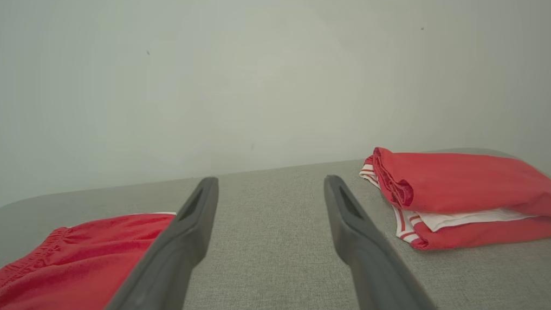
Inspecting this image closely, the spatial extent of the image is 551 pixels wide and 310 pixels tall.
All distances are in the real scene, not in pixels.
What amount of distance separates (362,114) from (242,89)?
10.86 inches

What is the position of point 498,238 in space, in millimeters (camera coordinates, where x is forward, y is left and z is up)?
(240, -216, -80)

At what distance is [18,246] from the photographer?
1.167 ft

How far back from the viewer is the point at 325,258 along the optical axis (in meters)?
0.25

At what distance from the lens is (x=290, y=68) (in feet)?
1.93

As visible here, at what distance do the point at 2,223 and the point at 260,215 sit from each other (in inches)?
18.43

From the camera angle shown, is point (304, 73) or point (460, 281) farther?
point (304, 73)

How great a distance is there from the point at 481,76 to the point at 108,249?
718 mm

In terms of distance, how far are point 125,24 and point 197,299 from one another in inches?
23.77

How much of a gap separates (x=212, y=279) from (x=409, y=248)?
0.649 ft

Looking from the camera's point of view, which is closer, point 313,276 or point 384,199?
point 313,276

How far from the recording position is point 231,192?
41.6 cm

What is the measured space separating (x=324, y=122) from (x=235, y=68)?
0.762ft

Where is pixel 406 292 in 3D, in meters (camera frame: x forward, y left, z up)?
(0.058, -0.030, -0.032)

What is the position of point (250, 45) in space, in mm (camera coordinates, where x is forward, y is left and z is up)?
(581, 53, 232)

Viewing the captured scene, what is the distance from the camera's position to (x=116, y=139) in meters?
0.68

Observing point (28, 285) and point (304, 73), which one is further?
point (304, 73)

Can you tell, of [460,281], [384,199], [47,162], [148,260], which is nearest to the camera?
[148,260]

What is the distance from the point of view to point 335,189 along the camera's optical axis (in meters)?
0.10

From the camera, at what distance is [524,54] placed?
0.53m

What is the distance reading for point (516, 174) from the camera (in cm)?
30.0

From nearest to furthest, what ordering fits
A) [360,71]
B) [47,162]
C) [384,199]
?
1. [384,199]
2. [360,71]
3. [47,162]

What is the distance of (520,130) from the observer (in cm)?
57.7
